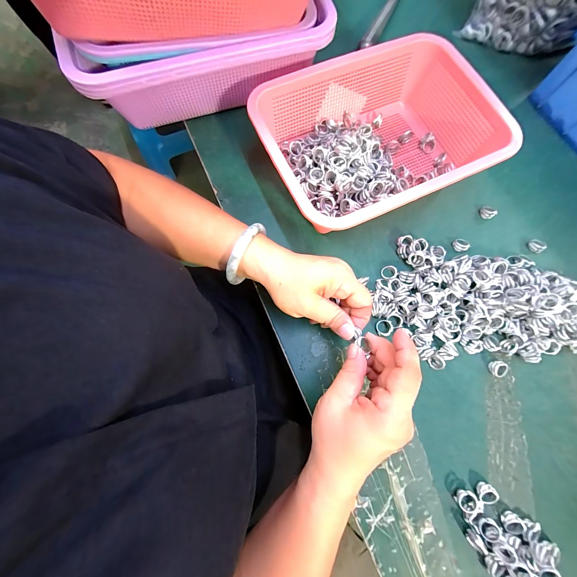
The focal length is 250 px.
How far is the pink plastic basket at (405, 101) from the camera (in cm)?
31.1
